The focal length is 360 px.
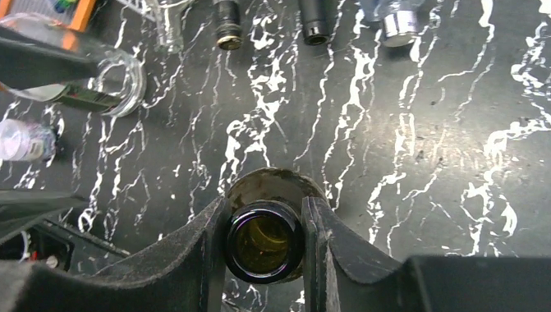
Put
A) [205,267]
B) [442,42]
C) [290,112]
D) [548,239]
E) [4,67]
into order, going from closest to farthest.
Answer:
1. [205,267]
2. [4,67]
3. [548,239]
4. [442,42]
5. [290,112]

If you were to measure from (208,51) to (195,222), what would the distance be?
1.305 feet

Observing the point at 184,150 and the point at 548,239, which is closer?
the point at 548,239

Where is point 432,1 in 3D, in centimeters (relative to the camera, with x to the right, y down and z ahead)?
(16.7, -16.5, 37.4)

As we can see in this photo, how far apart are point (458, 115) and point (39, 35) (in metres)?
0.44

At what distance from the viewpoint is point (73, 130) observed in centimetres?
54.5

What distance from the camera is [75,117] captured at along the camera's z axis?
1.788ft

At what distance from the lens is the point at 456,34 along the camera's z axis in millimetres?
363

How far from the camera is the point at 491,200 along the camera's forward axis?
0.34 meters

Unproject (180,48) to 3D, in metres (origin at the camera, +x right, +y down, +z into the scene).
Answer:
(-0.117, -0.133, 0.445)

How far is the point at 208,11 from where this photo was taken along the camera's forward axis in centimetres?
47.4

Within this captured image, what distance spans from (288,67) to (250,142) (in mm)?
100

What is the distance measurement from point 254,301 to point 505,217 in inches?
11.27

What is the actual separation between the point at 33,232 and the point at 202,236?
0.58 meters

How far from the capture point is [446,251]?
350 mm

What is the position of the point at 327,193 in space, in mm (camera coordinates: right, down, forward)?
(58, 42, 399)

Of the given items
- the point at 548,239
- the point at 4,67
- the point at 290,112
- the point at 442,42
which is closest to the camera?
the point at 4,67

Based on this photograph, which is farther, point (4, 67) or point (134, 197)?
point (134, 197)

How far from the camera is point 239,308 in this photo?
0.43 metres

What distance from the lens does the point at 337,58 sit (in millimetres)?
406

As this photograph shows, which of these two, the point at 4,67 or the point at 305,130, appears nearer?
the point at 4,67

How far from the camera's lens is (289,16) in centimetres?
43.2

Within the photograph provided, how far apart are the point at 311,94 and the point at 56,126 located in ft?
1.34
